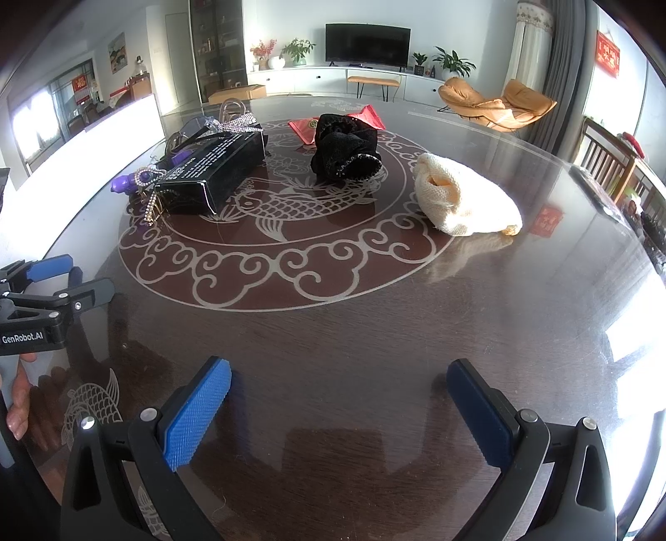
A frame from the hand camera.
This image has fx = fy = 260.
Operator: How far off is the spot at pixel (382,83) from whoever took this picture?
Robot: 1872mm
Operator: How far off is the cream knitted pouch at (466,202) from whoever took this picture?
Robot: 137mm
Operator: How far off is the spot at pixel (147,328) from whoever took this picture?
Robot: 124mm
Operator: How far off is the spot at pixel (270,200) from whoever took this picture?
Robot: 195mm
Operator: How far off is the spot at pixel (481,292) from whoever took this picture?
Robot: 143mm
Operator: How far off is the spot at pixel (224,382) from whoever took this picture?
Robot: 101mm
